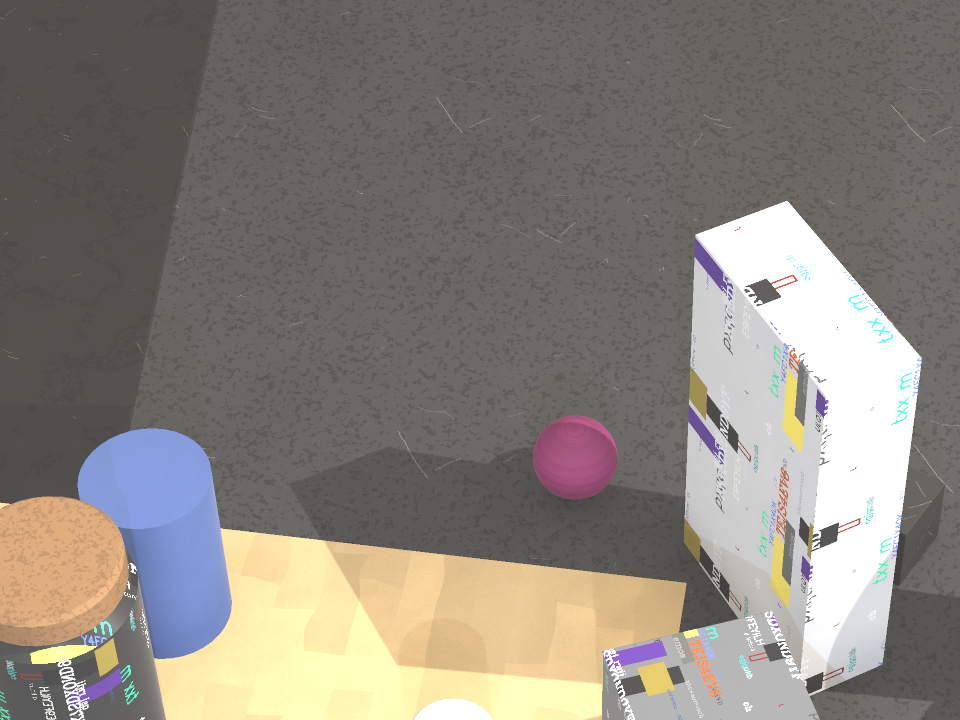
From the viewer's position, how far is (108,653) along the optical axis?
0.966m

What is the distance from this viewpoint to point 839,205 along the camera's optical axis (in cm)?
128.1

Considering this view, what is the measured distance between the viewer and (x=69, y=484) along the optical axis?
2.248 m

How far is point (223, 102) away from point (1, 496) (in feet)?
3.170

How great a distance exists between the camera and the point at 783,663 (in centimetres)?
99.8

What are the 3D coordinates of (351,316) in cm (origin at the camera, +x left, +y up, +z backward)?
(6.0, 2.0, -123.9)

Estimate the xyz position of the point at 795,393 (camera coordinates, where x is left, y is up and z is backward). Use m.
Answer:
(-0.116, -0.012, -0.970)

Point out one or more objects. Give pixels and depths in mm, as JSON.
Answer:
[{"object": "ball", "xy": [575, 457], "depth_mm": 1131}]

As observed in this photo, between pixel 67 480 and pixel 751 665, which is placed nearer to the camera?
pixel 751 665

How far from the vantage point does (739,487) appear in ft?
3.459

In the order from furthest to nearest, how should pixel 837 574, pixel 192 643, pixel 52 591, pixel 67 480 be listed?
pixel 67 480, pixel 192 643, pixel 837 574, pixel 52 591

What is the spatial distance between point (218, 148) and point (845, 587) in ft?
1.451

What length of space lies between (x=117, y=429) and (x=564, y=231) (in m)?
1.083

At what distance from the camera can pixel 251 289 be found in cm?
125.3

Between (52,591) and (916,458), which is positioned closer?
(52,591)

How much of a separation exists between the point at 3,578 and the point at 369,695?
191 mm

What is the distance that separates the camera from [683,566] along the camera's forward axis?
112.9cm

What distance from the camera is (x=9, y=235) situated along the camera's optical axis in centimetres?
246.5
